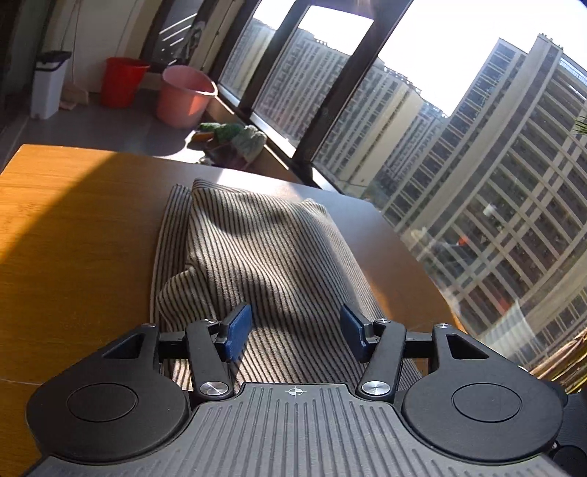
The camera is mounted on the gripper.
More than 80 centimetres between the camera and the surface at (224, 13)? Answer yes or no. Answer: yes
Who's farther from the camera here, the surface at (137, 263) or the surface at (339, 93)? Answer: the surface at (339, 93)
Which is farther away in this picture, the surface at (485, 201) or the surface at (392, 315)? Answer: the surface at (485, 201)
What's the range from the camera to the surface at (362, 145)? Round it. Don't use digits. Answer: one hundred eighteen centimetres
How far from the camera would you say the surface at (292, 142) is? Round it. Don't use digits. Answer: one hundred forty-seven centimetres
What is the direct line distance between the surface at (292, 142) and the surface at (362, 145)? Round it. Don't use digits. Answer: forty-five centimetres
